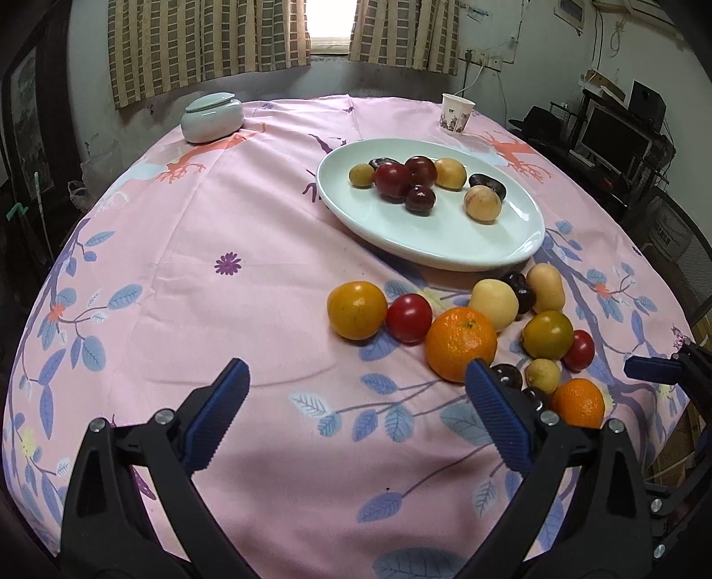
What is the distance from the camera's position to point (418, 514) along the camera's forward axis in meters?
0.10

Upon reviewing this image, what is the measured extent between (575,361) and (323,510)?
0.654ft

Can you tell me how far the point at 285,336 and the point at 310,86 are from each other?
1176 mm

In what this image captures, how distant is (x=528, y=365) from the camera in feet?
0.55

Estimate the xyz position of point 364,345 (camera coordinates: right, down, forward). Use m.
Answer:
(0.005, 0.041, 0.176)

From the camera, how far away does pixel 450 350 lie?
14.4cm

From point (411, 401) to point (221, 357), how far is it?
126mm

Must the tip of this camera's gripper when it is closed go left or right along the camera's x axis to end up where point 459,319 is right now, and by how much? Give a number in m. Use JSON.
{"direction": "right", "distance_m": 0.061}

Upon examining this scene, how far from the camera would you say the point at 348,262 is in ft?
0.74

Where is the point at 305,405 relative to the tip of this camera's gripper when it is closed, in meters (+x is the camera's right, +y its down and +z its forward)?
(-0.030, 0.038, 0.019)

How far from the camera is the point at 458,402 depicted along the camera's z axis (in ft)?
0.49

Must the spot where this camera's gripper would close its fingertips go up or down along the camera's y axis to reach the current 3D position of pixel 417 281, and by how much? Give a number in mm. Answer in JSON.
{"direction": "up", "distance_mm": 36}

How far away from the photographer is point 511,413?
0.07 meters

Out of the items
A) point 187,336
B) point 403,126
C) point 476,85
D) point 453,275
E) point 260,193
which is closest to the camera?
point 187,336

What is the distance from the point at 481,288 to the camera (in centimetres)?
17.6

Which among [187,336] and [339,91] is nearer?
[187,336]

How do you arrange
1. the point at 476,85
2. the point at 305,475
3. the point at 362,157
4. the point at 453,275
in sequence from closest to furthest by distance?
the point at 305,475 < the point at 453,275 < the point at 362,157 < the point at 476,85

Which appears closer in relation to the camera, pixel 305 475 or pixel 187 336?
pixel 305 475

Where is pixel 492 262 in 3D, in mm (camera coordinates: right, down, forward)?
(103, -15, 189)

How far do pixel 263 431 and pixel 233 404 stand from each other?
0.06 metres

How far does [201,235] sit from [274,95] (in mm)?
1058

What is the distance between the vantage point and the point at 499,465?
0.382ft

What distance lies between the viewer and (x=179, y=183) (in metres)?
0.32

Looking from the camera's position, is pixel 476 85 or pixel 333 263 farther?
pixel 476 85

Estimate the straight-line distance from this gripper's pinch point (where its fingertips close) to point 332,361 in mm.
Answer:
43

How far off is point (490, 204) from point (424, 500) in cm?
26.5

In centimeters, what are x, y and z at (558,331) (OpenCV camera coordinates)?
(14.2, 3.4, 15.2)
